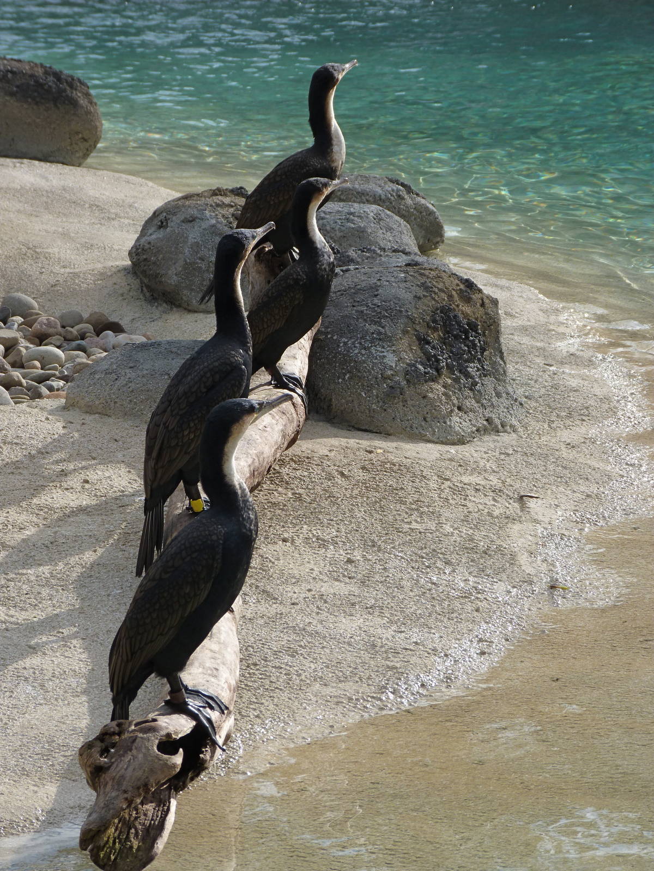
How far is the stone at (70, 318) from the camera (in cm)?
1127.3
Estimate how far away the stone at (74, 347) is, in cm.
1085.0
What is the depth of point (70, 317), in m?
11.248
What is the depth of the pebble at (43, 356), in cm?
1069.3
